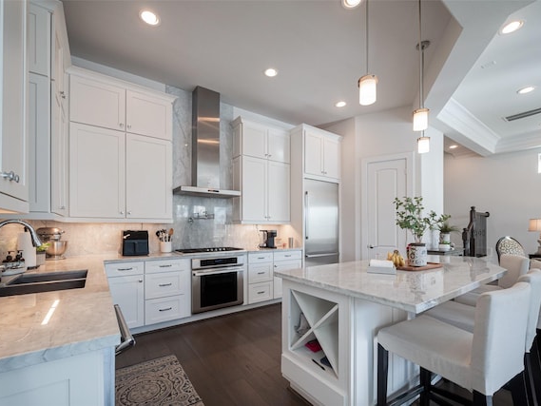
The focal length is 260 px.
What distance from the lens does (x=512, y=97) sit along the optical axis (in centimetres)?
383

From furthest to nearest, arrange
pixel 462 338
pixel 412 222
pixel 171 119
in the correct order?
pixel 171 119
pixel 412 222
pixel 462 338

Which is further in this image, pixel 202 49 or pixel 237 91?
pixel 237 91

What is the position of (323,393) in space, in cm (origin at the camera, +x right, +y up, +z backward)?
(33, -119, -164)

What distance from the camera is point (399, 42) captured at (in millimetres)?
2676

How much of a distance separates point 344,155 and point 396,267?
3.10m

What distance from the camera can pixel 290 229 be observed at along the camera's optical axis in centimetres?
448

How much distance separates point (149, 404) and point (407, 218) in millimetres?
2321

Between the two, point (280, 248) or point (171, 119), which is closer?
point (171, 119)

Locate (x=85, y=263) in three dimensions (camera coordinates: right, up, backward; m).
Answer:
(-1.70, -0.56, -2.38)

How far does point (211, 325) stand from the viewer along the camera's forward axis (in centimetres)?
319

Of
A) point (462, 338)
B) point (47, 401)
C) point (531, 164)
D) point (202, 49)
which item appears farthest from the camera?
point (531, 164)

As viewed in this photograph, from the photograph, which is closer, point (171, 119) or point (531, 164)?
point (171, 119)

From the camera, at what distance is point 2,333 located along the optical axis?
34.0 inches

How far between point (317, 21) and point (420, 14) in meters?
0.87

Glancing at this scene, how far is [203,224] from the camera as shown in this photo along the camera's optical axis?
3.89m

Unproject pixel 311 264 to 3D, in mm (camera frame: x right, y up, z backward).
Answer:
(682, -1032, -4370)

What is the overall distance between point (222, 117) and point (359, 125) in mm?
2394

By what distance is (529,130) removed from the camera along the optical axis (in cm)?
526

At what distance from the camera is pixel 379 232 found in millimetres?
4310

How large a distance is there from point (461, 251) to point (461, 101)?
2.33 meters

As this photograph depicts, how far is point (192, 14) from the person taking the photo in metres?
2.33

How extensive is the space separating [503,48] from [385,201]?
2278 mm
